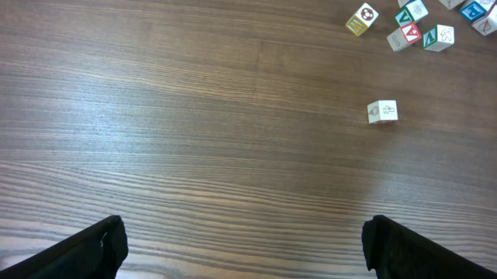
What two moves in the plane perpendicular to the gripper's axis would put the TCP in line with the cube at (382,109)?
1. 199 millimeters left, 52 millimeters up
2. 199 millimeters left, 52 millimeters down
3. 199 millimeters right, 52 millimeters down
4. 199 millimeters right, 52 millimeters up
3
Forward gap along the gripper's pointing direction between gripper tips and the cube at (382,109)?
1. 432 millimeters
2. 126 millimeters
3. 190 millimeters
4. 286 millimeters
4
